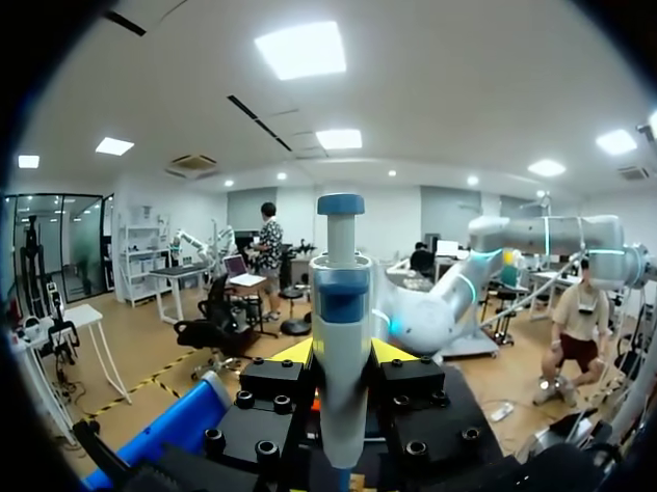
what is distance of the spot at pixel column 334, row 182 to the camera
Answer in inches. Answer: 209.7
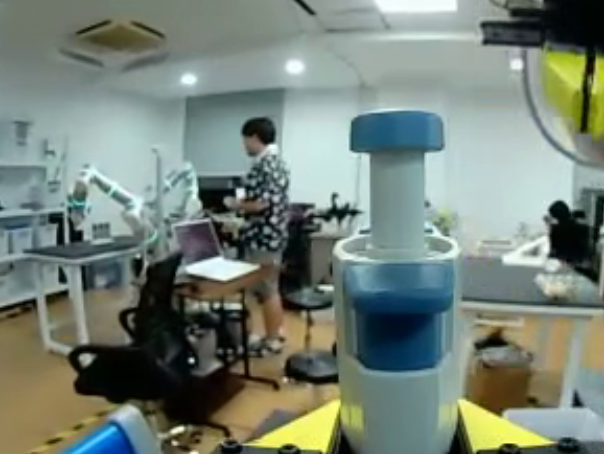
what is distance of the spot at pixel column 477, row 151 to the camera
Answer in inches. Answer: 194.5
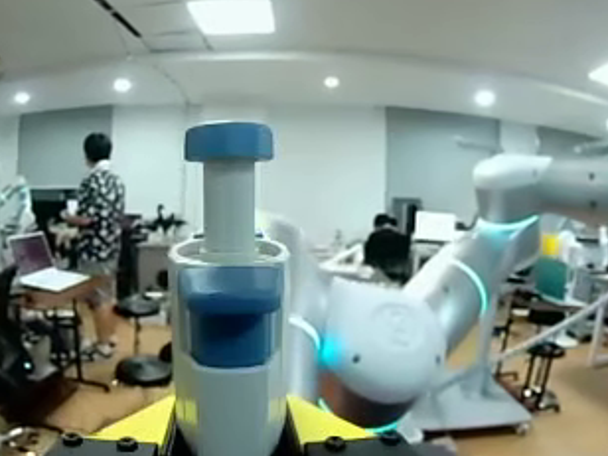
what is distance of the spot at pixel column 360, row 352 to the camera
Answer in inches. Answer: 12.0
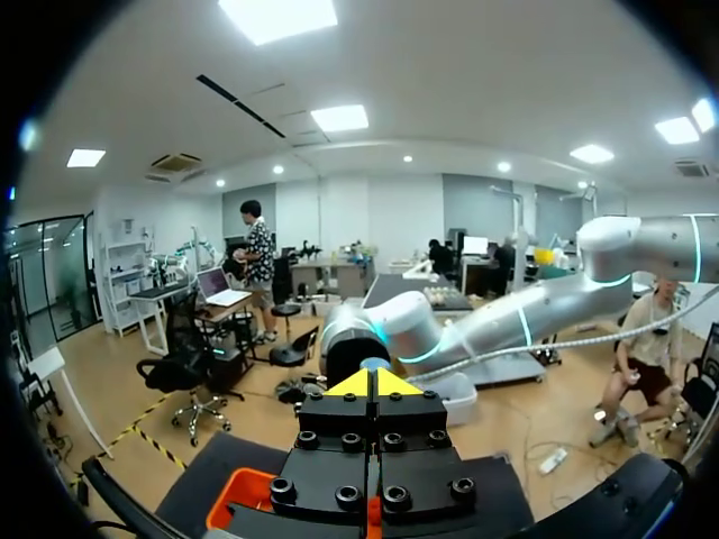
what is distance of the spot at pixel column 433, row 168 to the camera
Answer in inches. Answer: 170.9
